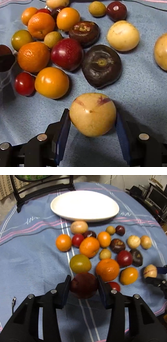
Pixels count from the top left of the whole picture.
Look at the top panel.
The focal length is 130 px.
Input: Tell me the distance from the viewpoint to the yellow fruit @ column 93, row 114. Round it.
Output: 10 centimeters
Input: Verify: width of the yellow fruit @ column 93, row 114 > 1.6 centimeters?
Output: yes
